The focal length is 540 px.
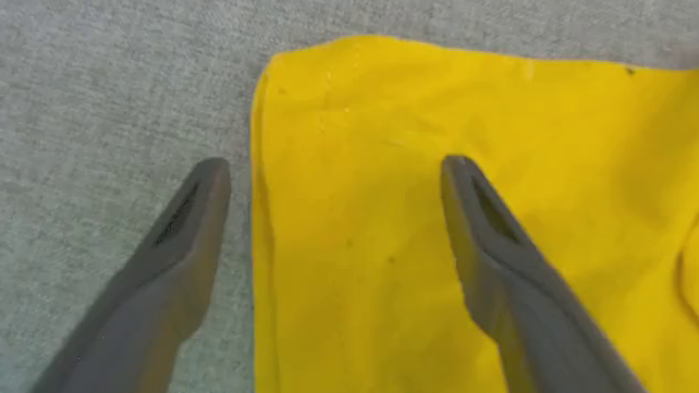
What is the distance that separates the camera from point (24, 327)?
0.368 ft

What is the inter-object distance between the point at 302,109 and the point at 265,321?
4.8 centimetres

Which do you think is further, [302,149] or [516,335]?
[302,149]

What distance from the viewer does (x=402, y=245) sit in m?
0.12

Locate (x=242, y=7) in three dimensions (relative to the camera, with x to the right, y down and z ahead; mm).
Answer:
(-25, -45, 122)

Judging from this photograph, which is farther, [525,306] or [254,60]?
[254,60]

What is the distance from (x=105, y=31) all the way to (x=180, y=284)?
0.07 metres

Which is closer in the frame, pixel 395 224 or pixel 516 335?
pixel 516 335

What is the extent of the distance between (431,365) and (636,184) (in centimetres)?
6.2

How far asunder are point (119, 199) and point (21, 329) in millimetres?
34

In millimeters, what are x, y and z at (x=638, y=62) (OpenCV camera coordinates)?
(69, -32, 129)

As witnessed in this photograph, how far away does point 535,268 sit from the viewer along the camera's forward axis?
0.276 ft

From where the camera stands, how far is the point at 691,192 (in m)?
0.12

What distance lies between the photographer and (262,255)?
0.12 metres

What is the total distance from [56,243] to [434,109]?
0.295 ft

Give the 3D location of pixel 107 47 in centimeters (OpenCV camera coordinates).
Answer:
(-5.7, -3.5, 11.8)

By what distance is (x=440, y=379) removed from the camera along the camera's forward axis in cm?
11.6

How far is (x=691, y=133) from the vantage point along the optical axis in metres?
0.12

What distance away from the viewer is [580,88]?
12.8 centimetres

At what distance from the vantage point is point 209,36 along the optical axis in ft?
0.40

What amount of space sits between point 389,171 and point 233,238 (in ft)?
0.12
